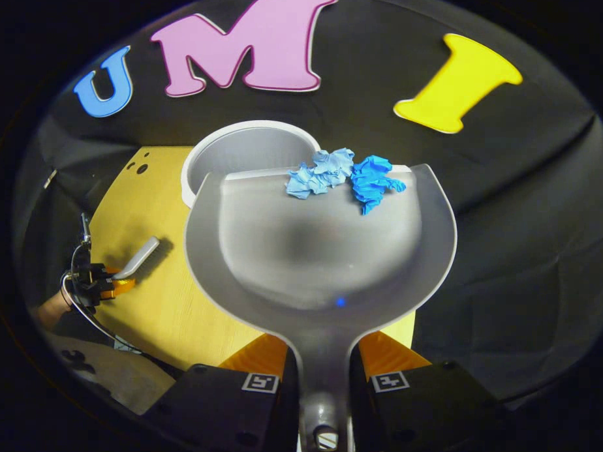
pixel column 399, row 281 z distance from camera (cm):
14.7
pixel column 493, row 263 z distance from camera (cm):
47.3
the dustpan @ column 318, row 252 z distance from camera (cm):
17.1
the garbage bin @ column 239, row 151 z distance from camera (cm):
38.5
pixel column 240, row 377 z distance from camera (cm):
6.3
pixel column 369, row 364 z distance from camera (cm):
7.8
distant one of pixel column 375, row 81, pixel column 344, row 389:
pixel column 375, row 81
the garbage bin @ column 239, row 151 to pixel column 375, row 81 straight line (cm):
29.7
